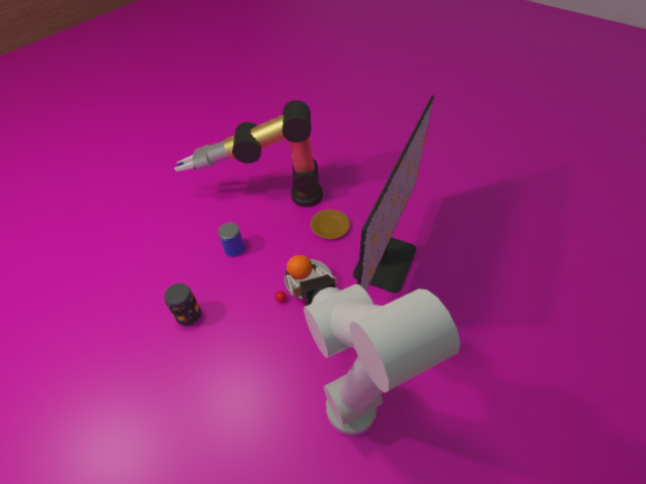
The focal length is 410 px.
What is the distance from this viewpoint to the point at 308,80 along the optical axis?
2180 mm

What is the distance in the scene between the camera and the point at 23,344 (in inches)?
49.62

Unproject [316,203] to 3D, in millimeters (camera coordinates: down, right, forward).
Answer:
(-151, -25, 1593)

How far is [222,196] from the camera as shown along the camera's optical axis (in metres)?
1.647

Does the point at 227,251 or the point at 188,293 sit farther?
the point at 227,251

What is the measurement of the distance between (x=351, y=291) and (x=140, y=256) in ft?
3.236

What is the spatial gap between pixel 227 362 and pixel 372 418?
1.469 ft

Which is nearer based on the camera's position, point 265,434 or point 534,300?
point 265,434

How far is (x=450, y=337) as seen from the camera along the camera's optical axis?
53.5 centimetres

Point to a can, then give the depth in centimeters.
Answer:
(231, 239), 137.6 centimeters

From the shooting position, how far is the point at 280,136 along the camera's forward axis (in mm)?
1351

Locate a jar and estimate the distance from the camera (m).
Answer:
(182, 304), 1.195 m

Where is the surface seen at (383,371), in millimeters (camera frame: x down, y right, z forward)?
(164, 76, 519)

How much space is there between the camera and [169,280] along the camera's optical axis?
139.6 centimetres

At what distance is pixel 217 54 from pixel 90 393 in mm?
1938

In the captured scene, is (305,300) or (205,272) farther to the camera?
(205,272)

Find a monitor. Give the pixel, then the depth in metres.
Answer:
(388, 218), 1.137 metres

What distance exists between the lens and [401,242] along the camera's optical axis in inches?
57.74

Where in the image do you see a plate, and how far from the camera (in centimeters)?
(329, 224), 153.5 centimeters

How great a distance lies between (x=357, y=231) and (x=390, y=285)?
26.3 cm

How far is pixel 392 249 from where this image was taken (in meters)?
1.448
